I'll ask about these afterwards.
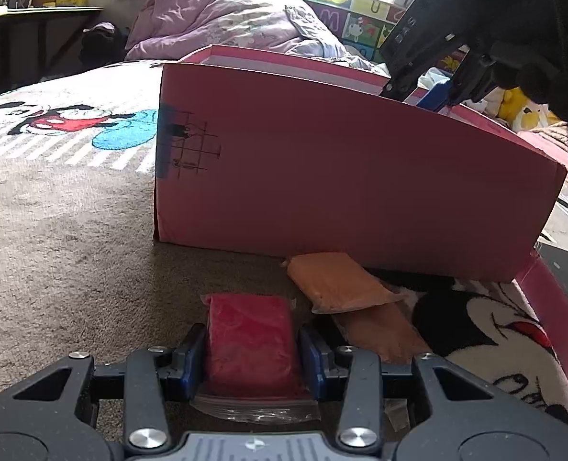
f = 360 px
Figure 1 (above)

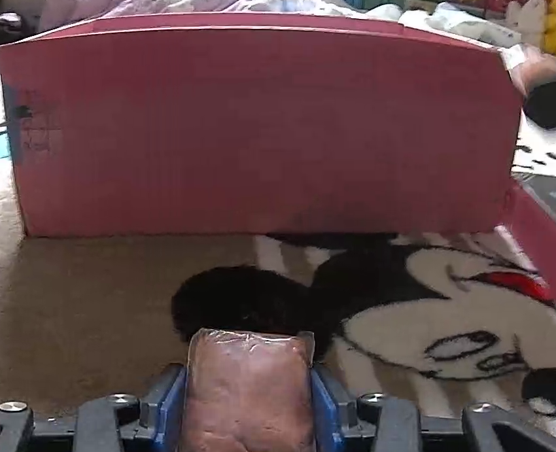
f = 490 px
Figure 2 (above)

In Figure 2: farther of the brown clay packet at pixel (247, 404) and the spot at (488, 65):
The spot at (488, 65).
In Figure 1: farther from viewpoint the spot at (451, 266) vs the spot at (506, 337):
The spot at (451, 266).
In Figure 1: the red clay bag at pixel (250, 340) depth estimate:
13 centimetres.
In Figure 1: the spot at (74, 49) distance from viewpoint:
142 centimetres.
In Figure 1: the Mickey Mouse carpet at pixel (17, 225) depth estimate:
18 centimetres.
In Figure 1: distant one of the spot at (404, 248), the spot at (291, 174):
The spot at (404, 248).
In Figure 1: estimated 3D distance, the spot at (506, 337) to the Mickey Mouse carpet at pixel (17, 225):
33 centimetres.
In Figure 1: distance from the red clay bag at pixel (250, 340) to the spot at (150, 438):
7 centimetres.
